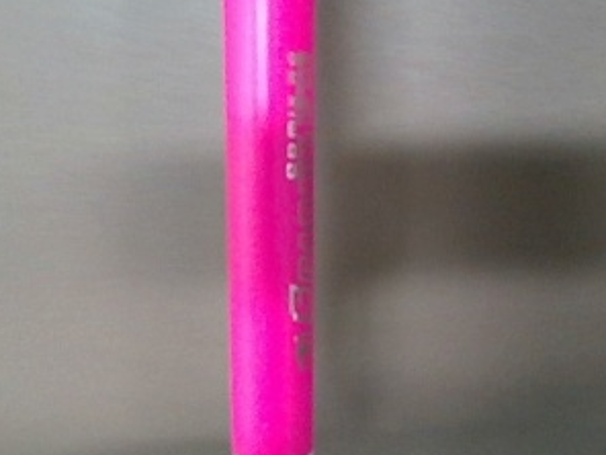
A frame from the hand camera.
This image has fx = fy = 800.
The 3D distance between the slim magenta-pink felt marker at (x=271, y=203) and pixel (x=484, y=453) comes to 96 mm.
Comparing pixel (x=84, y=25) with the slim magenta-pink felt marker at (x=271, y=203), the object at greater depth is pixel (x=84, y=25).
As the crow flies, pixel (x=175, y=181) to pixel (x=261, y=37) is 64 mm.
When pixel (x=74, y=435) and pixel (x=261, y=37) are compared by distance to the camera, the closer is pixel (x=261, y=37).
